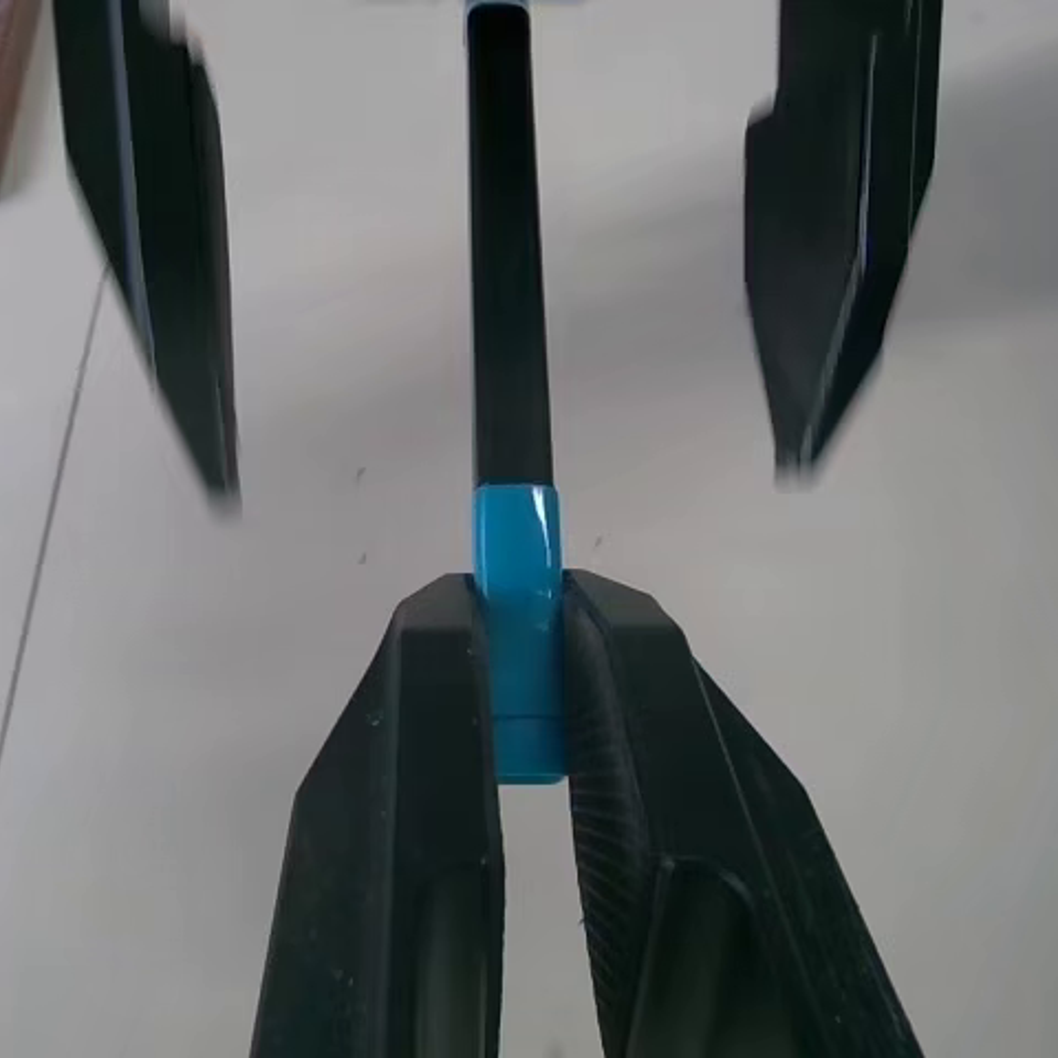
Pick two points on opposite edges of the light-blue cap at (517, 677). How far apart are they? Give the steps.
Physical size ≈ 3.4 cm
Edge pixels: (515, 485), (519, 783)
Apparent size = √((519 − 515)² + (783 − 485)²) = 298 px
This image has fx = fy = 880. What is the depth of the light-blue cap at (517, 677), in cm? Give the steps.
Distance = focal length × physical size / apparent size = 880 × 3.4 / 298 = 10.0 cm
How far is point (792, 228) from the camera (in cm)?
10.7
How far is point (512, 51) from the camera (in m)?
0.122
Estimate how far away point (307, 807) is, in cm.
6.6
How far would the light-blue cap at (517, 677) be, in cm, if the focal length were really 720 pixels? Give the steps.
Distance = focal length × physical size / apparent size = 720 × 3.4 / 298 = 8.2 cm
